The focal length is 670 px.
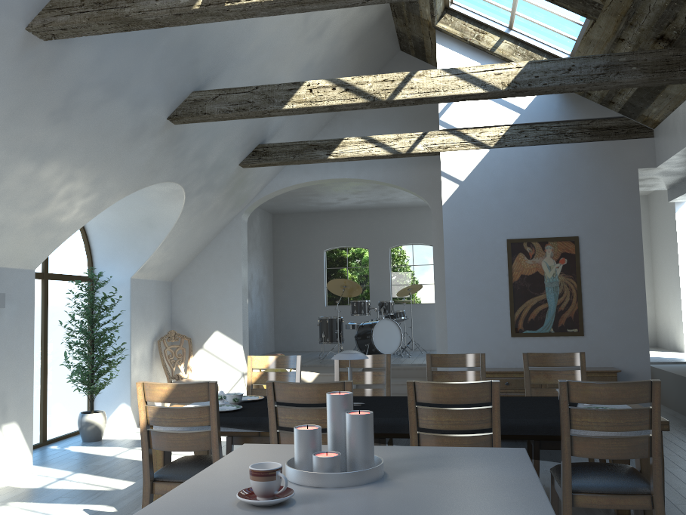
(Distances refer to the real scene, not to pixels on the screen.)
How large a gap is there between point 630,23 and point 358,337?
7483mm

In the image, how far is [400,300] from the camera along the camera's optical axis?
12.8 metres

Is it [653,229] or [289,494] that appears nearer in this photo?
[289,494]

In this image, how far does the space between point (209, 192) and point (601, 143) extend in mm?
4401

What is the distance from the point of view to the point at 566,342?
7.08 m

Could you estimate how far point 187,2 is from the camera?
3795mm

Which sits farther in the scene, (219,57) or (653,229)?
(653,229)

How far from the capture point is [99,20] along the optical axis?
3.89m

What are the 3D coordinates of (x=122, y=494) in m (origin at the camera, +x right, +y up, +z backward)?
(-1.70, -1.82, -5.12)

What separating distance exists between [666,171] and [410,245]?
708 cm

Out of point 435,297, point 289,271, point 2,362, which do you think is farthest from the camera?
point 289,271

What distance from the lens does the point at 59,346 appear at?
748 cm

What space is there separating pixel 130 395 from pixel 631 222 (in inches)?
236

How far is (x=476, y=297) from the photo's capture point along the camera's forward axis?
7.27m

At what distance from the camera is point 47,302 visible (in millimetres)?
7253

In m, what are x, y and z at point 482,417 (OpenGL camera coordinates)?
(0.70, -0.80, -3.37)

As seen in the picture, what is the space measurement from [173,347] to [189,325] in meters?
0.38

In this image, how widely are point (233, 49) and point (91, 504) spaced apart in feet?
12.7

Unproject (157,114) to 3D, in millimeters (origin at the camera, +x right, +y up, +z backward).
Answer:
(-1606, 1237, -5751)

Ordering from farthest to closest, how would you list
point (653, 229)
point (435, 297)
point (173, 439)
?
1. point (653, 229)
2. point (435, 297)
3. point (173, 439)

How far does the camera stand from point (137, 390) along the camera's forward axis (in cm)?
368

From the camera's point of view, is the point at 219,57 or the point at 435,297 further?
the point at 435,297

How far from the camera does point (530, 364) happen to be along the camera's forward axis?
523cm
